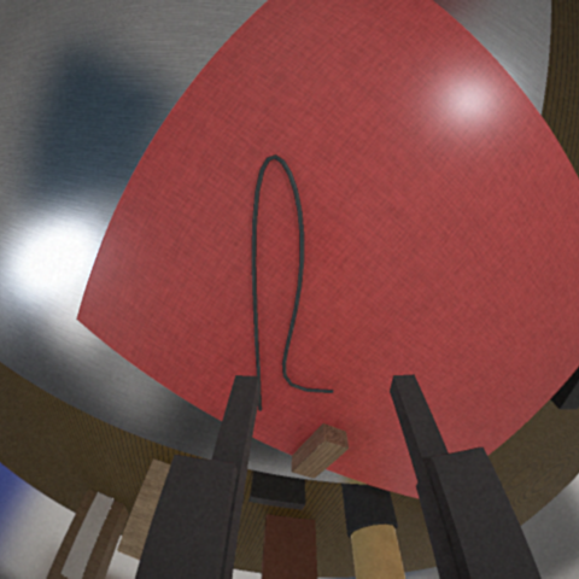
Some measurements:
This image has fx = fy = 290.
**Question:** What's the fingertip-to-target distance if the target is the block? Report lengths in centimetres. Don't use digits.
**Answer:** eighteen centimetres

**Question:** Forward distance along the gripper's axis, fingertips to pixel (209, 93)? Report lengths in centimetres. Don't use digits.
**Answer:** twelve centimetres

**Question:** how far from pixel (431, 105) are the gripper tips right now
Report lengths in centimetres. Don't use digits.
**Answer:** twenty-one centimetres

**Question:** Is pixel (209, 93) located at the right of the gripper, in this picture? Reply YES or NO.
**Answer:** NO

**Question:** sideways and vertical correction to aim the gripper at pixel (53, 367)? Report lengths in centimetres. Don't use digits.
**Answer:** left: thirty-four centimetres, down: eleven centimetres

